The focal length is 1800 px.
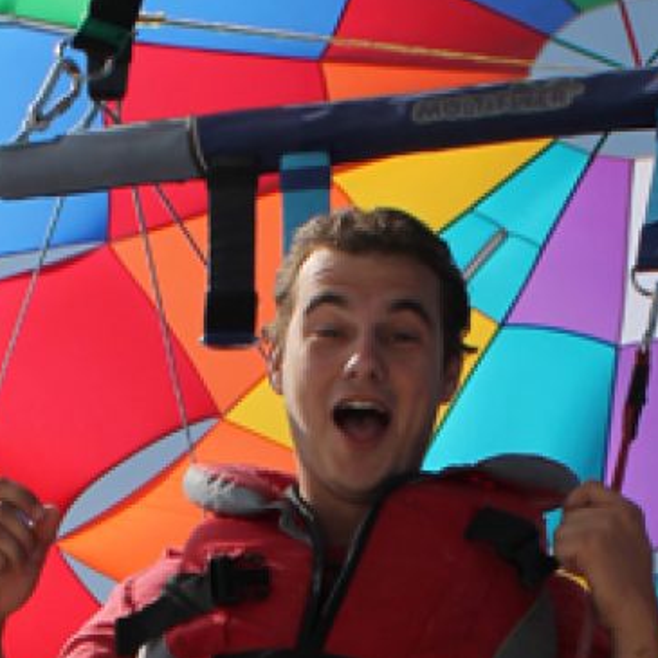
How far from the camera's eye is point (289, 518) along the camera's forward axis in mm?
2393

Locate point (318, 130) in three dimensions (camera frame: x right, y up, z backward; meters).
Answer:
(-0.02, 0.28, -2.56)

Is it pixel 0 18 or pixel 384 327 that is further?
pixel 0 18

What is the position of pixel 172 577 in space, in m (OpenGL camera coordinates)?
(-0.21, -0.33, -2.39)

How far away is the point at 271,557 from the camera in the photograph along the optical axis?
2343 millimetres

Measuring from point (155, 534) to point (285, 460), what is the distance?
40 cm

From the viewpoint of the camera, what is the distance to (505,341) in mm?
4781

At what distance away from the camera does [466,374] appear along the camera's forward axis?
477 cm

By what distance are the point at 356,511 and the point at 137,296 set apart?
220 centimetres

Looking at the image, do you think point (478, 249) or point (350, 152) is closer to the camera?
point (350, 152)

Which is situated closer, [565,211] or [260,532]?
[260,532]

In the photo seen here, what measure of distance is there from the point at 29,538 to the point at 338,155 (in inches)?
28.6

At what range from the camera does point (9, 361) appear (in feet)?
14.8

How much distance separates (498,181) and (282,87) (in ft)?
2.09

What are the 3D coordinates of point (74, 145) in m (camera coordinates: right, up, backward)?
(-0.36, 0.26, -2.58)

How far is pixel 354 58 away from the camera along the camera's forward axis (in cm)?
463

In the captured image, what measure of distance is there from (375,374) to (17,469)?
229 centimetres

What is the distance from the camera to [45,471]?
4535 mm

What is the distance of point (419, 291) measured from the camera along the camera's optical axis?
2498 millimetres

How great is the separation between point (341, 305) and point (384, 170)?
2306mm

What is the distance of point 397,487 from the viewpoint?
2.36 meters
